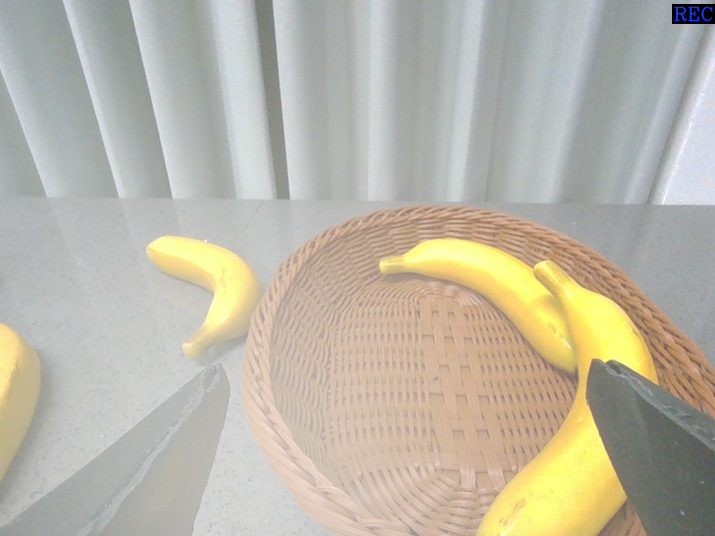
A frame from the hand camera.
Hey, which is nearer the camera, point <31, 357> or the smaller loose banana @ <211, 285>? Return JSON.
{"value": "point <31, 357>"}
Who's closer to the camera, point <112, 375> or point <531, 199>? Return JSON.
{"value": "point <112, 375>"}
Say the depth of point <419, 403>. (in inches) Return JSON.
{"value_in": 11.3}
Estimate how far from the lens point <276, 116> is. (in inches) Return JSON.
{"value_in": 24.1}
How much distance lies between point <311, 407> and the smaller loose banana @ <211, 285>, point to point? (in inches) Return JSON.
{"value_in": 6.6}
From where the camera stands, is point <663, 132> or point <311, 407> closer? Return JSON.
{"value": "point <311, 407>"}
